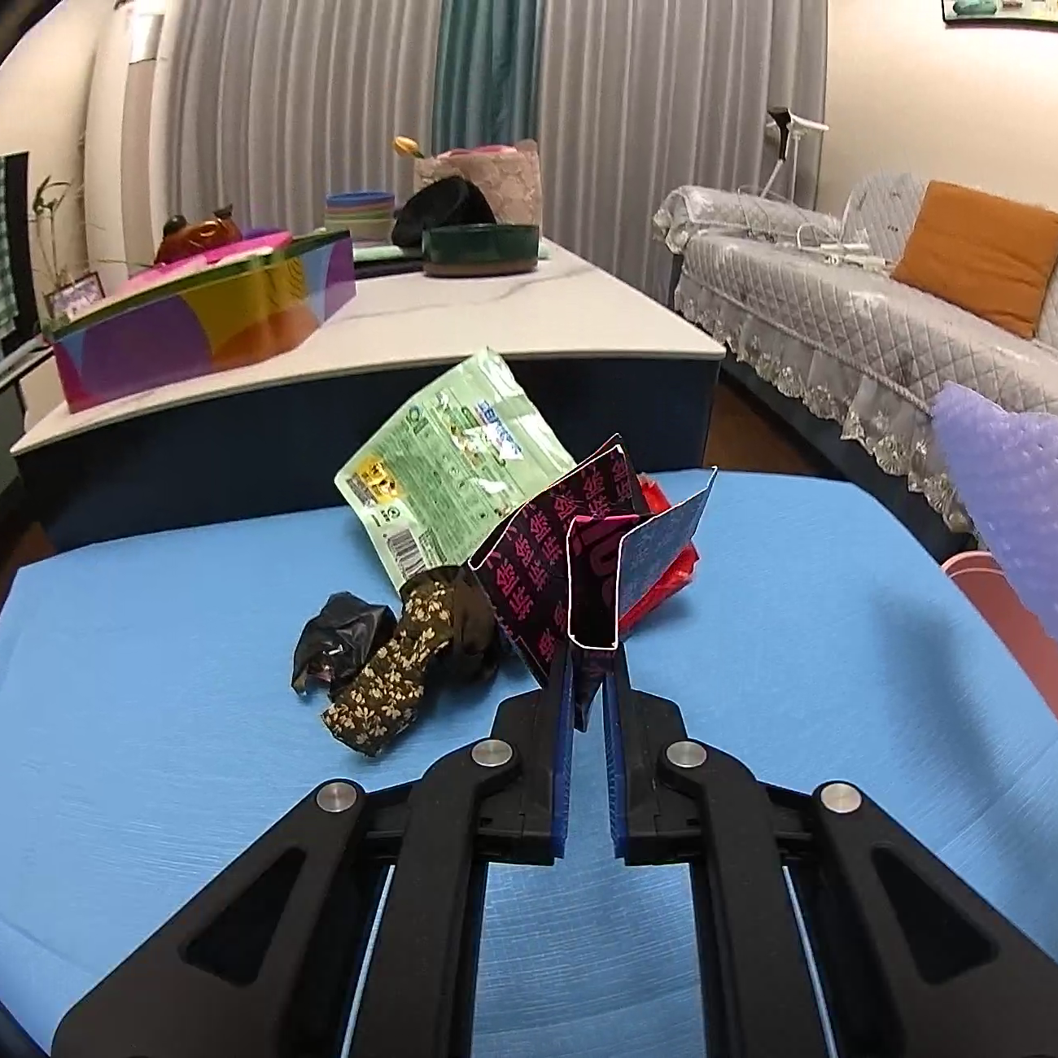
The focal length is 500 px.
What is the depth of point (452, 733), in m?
0.194
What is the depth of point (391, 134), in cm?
137.1
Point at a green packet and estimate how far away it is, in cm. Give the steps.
Location: (465, 449)
Edges: (366, 531), (534, 408)
Size in pixels = sqrt((534 - 366)^2 + (531 - 408)^2) = 208 px
Actual size ≈ 11.2 cm
Depth = focal length * actual size / size in pixels = 500 * 11.2 / 208 = 26.9 cm
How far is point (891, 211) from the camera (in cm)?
124.3
